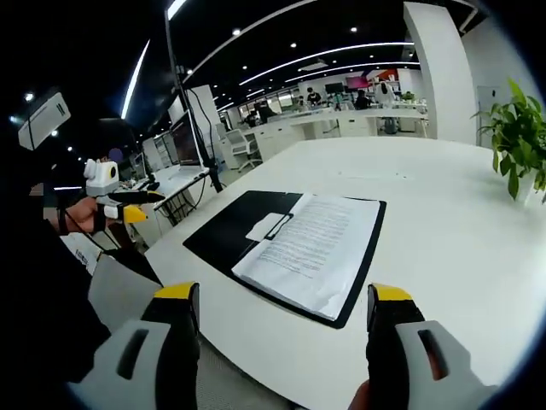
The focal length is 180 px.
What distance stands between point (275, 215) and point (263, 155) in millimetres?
2830

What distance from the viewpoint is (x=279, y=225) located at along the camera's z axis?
422 mm

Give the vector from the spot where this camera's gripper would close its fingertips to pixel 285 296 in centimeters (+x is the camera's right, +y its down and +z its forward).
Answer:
(0.4, 7.1, 12.4)

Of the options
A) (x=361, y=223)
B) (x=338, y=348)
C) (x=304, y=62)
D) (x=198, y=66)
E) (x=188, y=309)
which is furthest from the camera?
(x=304, y=62)

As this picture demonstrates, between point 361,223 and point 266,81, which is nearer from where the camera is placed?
point 361,223

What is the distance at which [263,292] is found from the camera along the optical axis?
0.919 feet

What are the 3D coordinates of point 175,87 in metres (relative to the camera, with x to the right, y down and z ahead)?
(-0.300, -0.347, 0.362)

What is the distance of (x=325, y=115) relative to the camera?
2.701 meters

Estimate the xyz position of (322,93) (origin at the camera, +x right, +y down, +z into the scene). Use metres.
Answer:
(1.445, -3.898, 5.072)

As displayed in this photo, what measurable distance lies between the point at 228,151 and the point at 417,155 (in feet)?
11.766

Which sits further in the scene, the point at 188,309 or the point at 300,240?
the point at 300,240

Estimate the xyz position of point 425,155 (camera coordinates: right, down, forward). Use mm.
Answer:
(605, -221, 546)

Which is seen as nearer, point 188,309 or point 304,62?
point 188,309

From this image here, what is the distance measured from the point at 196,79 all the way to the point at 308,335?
5.365 meters

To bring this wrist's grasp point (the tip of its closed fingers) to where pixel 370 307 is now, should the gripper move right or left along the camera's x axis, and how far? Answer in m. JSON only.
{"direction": "right", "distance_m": 0.071}

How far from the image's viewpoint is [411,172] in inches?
18.48

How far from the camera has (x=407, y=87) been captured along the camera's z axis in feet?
13.649

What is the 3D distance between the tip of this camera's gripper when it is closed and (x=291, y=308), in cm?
14.6

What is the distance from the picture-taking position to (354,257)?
0.278m

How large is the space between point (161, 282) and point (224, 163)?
401.8cm

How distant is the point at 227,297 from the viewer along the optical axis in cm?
28.7

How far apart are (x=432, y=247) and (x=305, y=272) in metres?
0.243

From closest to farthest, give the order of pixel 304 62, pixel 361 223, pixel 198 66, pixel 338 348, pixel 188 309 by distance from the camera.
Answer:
pixel 188 309 < pixel 338 348 < pixel 361 223 < pixel 198 66 < pixel 304 62

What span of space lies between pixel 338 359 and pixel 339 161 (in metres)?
0.685

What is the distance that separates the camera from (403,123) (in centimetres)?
347.0

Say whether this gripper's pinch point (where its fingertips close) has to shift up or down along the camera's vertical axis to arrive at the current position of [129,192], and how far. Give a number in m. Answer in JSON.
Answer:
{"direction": "up", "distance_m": 0.098}

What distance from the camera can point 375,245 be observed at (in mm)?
293
